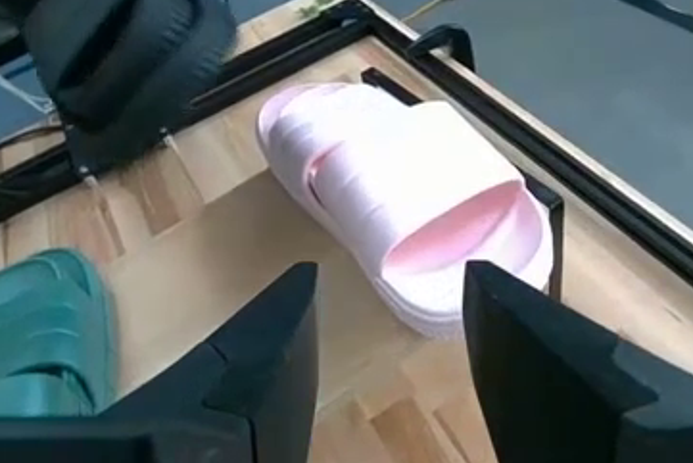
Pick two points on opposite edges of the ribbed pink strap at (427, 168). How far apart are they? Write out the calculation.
Physical size ≈ 9.1 cm
Edge pixels: (337, 221), (480, 138)
Apparent size = √((480 - 337)² + (221 - 138)²) = 165 px
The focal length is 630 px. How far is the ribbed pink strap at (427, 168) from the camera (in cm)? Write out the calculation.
Depth = focal length × physical size / apparent size = 630 × 9.1 / 165 = 34.7 cm
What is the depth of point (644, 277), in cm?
51.8
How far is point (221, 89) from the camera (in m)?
0.83
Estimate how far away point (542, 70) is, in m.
2.17
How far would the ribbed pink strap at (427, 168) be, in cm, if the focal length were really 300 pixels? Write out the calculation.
Depth = focal length × physical size / apparent size = 300 × 9.1 / 165 = 16.5 cm
